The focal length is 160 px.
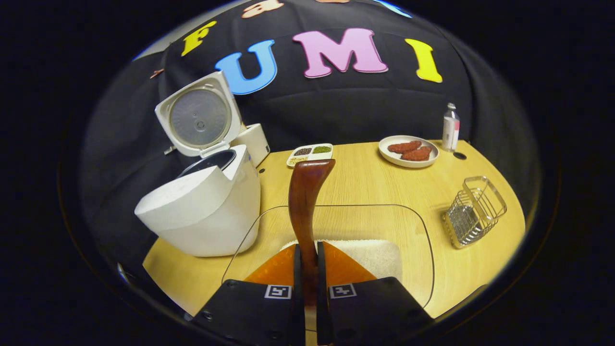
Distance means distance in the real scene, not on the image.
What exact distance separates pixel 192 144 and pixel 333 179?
1.489ft

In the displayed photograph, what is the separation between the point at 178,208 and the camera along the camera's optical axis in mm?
135

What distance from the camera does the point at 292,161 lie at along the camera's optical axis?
54.1 cm

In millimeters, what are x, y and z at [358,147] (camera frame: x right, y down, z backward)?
(185, -122, -547)

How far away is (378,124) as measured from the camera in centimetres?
59.8

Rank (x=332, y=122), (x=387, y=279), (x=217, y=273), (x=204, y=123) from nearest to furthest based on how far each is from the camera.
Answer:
(x=387, y=279), (x=217, y=273), (x=204, y=123), (x=332, y=122)

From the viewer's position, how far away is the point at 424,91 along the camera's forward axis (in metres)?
0.436

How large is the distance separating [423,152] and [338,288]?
49.8 centimetres

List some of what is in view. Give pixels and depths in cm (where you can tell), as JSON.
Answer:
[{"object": "wooden spoon", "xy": [305, 201], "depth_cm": 9.4}, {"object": "chopstick holder", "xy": [473, 211]}, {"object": "rice dish", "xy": [381, 257]}]

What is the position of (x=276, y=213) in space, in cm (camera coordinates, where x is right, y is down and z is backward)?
(-7.3, 9.8, -34.2)

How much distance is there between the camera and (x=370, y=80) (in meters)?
0.484

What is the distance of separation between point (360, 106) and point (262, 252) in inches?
26.26

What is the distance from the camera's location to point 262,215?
34.3cm

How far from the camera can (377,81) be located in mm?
478

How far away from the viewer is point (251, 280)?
2.75 inches

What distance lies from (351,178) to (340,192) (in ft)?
0.219

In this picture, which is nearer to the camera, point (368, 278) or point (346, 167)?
point (368, 278)

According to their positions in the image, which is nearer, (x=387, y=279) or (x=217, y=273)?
(x=387, y=279)
